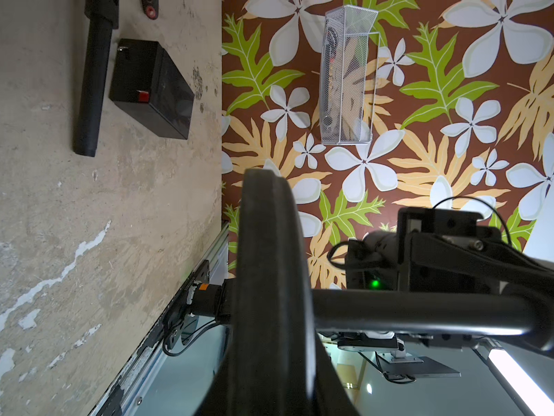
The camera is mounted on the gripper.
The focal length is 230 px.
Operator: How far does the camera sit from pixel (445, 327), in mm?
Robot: about 110 mm
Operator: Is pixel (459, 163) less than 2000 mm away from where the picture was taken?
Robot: yes
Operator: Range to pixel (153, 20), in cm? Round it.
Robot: about 30 cm
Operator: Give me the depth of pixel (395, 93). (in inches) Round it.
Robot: about 25 in
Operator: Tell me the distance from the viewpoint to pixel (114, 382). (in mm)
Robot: about 311 mm
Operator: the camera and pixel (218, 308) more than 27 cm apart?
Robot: yes
